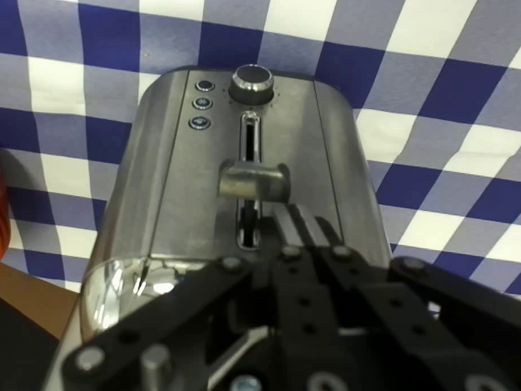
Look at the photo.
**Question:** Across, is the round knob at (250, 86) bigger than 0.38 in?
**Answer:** yes

